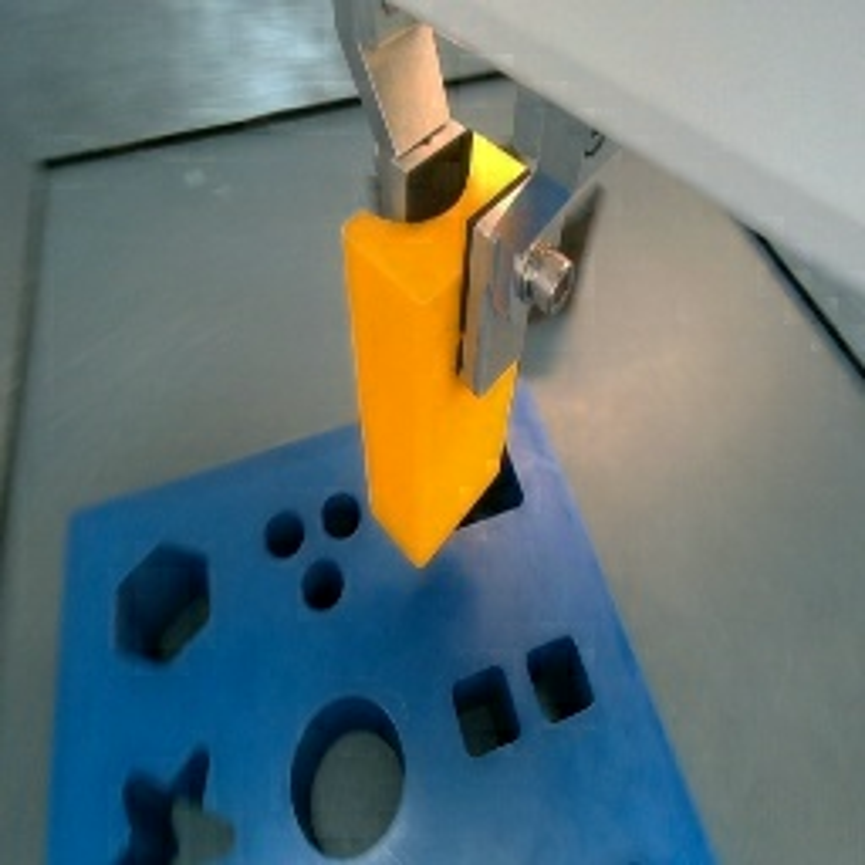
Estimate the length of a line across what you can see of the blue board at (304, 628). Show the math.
Actual size ≈ 23.3 cm
Opposite edges: (65, 628), (620, 628)
Size in the image = 620 − 65 = 555 px
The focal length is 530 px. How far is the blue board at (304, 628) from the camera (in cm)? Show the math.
Distance = focal length × actual size / size in the image = 530 × 23.3 / 555 = 22.3 cm
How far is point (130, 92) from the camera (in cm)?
45.7
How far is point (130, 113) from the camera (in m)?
0.450
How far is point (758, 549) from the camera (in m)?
0.298
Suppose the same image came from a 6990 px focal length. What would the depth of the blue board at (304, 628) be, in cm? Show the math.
Distance = focal length × actual size / size in the image = 6990 × 23.3 / 555 = 293.5 cm
